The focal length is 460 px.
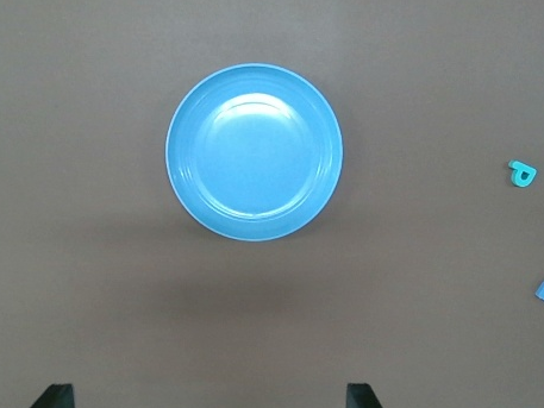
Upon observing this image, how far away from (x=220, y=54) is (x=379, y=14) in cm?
18.1

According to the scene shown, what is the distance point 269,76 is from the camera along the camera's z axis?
0.514 meters

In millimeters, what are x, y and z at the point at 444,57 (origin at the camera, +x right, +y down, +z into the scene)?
(194, -165, 539)

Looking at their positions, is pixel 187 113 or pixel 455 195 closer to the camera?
pixel 187 113

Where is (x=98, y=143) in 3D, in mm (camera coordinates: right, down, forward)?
(-201, -70, 522)

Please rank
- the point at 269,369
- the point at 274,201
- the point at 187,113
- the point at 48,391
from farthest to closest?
the point at 269,369 → the point at 274,201 → the point at 187,113 → the point at 48,391

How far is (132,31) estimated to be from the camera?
19.90 inches

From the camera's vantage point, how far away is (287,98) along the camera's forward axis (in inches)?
20.62

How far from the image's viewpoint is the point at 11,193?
52.4 cm

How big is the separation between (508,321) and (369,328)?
7.04 inches

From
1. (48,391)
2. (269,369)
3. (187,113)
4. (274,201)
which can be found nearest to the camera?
(48,391)

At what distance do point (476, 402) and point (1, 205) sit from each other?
65.3cm

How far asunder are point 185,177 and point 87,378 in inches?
11.57

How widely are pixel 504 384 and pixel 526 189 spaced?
0.258 m

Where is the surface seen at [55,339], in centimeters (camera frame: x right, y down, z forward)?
(-27.4, 17.1, 55.8)

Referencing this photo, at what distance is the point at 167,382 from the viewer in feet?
1.900

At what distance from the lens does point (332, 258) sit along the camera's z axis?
569 millimetres

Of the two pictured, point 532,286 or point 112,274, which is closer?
point 112,274

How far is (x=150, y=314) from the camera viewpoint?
56.2cm

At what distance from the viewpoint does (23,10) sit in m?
0.492

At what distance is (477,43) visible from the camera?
53.9 cm

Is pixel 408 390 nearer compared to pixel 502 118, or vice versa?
pixel 502 118

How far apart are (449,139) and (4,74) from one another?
0.516 m
